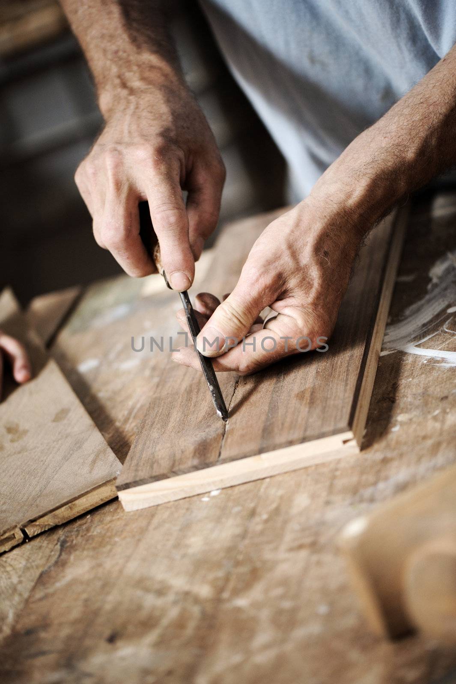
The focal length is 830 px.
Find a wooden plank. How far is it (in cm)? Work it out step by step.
Position in the image: (267, 398)
Endpoints: (127, 509), (406, 213)
Apparent size = √((406 − 127)² + (509 − 213)²) = 407 px
Real size ≈ 30.6 cm
Depth = focal length × real size ÷ apparent size = 830 × 30.6 ÷ 407 = 62.4 cm
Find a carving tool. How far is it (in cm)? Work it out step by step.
Position in the image: (188, 313)
Endpoints: (139, 206), (227, 419)
Apparent size = √((227 − 139)² + (419 − 206)²) = 230 px
Real size ≈ 18.7 cm
Depth = focal length × real size ÷ apparent size = 830 × 18.7 ÷ 230 = 67.5 cm
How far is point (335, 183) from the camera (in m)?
0.66
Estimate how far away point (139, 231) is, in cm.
73.7
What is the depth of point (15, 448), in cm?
70.6
